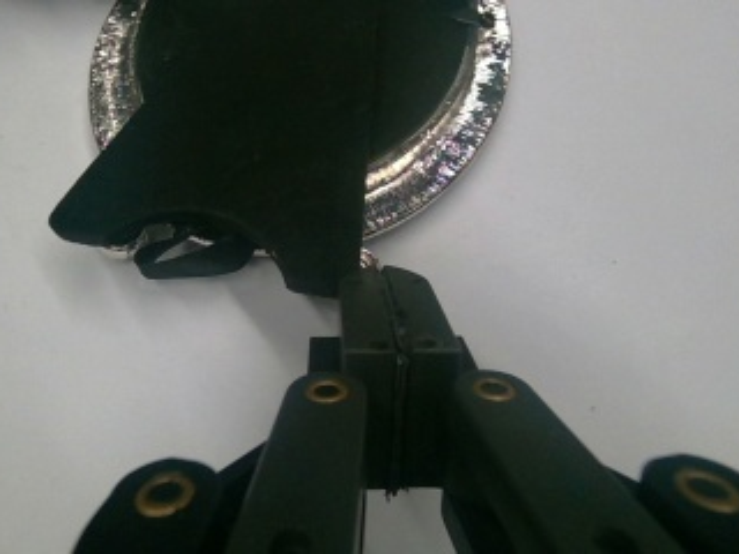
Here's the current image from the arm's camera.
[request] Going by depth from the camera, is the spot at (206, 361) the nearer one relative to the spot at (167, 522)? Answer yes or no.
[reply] no
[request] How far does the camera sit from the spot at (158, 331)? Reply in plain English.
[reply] About 11.2 cm from the camera.
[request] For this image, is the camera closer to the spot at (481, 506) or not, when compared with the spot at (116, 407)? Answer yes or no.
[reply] yes
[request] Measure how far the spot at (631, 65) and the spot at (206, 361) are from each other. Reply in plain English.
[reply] About 16.9 cm.
